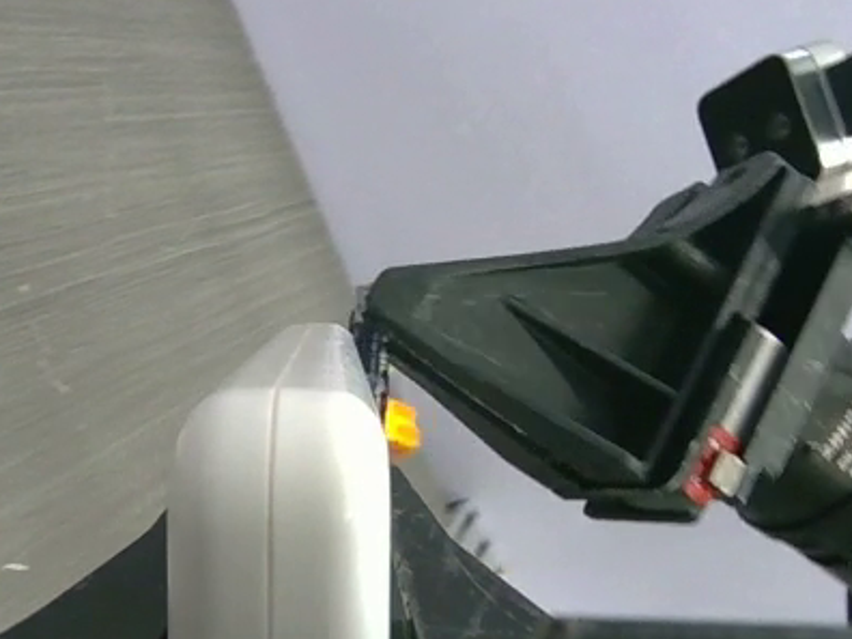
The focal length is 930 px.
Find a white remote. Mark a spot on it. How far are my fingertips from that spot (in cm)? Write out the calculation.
Where the fingertips would meet: at (291, 481), depth ≈ 14.9 cm
White remote: at (276, 493), depth ≈ 7.0 cm
Forward = object depth - fingertip depth = 7.0 - 14.9 = -7.9 cm
Right of the fingertips ≈ 0.1 cm
Down from the fingertips ≈ -0.9 cm
Total distance = √(forward² + right² + down²) = √((-7.9)² + 0.1² + (-0.9)²) = 8.0 cm
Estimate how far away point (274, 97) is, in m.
0.780
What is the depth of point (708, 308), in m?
0.240
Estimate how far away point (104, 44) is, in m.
0.585
